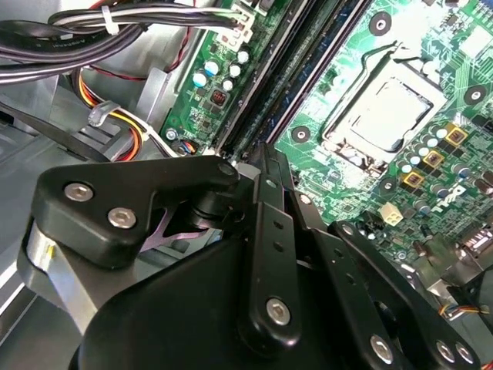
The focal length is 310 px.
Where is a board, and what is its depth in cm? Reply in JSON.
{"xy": [343, 192], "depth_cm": 22.3}
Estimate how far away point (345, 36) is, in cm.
16.6
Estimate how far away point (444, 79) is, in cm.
17.9
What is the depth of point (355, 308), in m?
0.07
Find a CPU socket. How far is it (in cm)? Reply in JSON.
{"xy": [393, 100], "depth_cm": 18.2}
